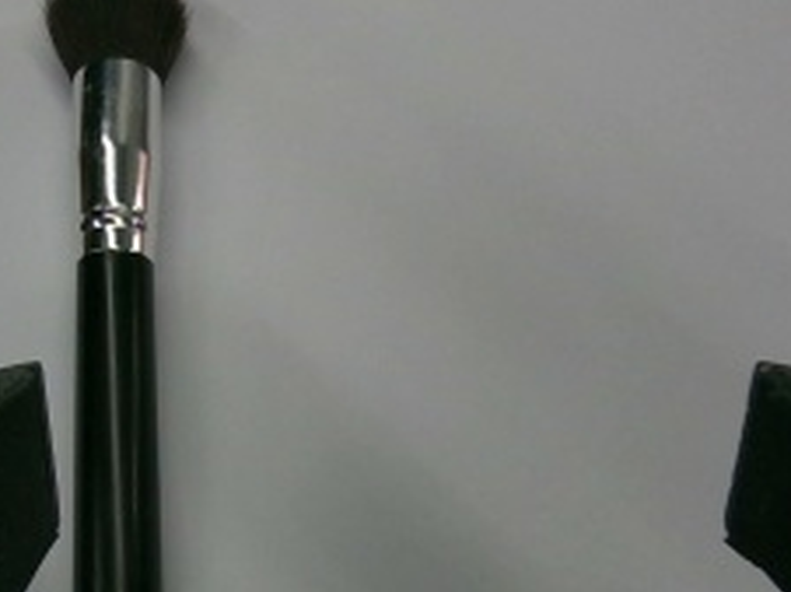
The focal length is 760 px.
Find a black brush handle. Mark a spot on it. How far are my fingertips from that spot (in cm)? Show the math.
Where the fingertips would meet: at (384, 390), depth ~ 11.2 cm
Black brush handle: at (117, 562), depth ~ 14.6 cm
Forward = object depth - fingertip depth = 14.6 - 11.2 = 3.4 cm
Right of the fingertips ~ -4.8 cm
Down from the fingertips ~ 3.5 cm
Total distance = sqrt(forward**2 + right**2 + down**2) = sqrt(3.4**2 + (-4.8)**2 + 3.5**2) = 6.8 cm
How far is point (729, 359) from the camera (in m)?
0.182
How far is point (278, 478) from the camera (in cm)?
16.2
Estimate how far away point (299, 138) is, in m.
0.197
